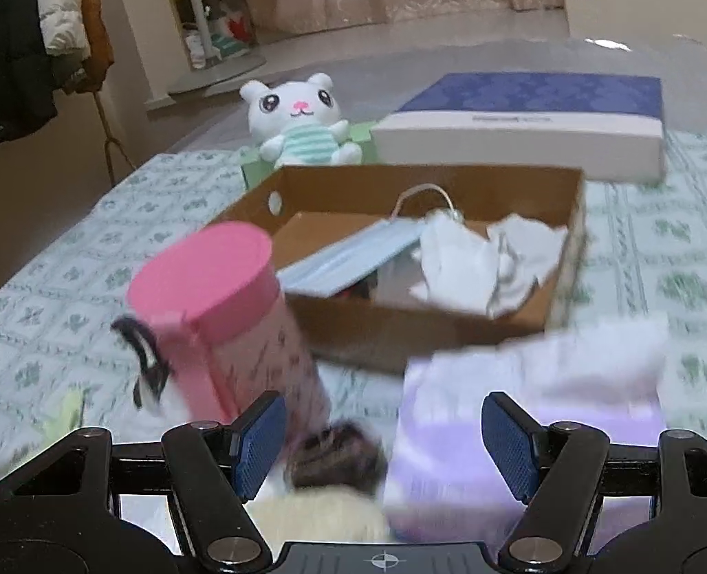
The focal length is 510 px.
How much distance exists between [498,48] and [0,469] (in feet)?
4.136

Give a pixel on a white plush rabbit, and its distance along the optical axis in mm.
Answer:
(300,120), 621 mm

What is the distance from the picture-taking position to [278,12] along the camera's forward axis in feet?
6.971

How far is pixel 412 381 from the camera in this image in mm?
267

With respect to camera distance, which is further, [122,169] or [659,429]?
[122,169]

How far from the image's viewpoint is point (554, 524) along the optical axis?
61 millimetres

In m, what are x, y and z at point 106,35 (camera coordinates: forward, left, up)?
(1.206, 0.710, 0.703)

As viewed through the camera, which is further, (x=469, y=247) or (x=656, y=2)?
(x=656, y=2)

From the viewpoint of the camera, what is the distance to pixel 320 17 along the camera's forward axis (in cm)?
210.4

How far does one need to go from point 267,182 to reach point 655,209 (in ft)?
1.359

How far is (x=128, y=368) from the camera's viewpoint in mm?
442

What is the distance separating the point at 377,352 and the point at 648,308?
8.22 inches

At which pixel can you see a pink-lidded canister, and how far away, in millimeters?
(227, 313), 265 millimeters

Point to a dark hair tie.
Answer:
[338, 460]

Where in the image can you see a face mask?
(348, 261)

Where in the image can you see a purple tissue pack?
[448, 462]

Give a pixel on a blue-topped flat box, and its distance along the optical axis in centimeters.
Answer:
(530,120), 54.5 centimeters

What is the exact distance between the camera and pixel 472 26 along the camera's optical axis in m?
1.573

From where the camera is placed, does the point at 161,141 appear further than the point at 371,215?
Yes

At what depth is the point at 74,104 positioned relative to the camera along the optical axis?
4.877 ft

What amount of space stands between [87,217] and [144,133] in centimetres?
119.5

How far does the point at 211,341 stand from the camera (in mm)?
266

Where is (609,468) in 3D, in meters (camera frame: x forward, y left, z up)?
(0.079, -0.045, -0.033)
